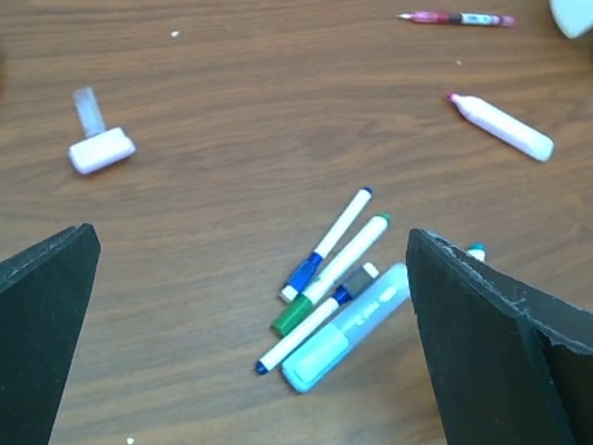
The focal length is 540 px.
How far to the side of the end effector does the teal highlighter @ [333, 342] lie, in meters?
For the teal highlighter @ [333, 342]: 0.044 m right.

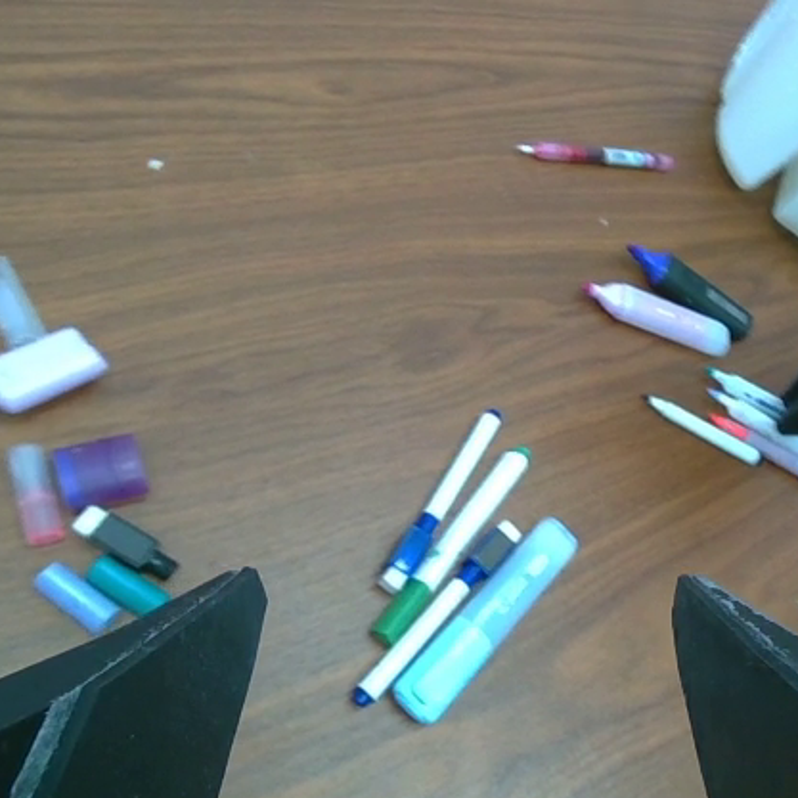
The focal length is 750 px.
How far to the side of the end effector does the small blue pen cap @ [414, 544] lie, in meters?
For the small blue pen cap @ [414, 544]: 0.033 m left.

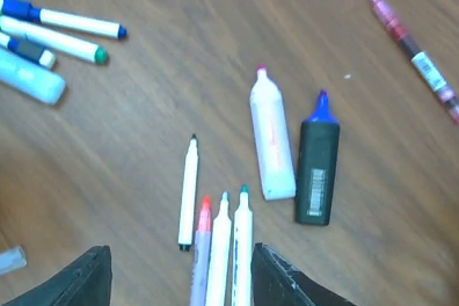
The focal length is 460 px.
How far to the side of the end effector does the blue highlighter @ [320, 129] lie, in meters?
For the blue highlighter @ [320, 129]: 0.098 m right.

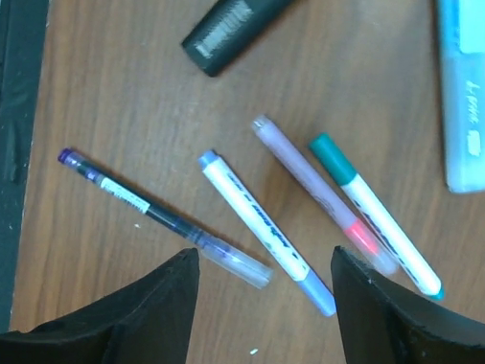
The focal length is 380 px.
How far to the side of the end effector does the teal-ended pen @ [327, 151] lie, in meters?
For the teal-ended pen @ [327, 151]: 0.034 m right.

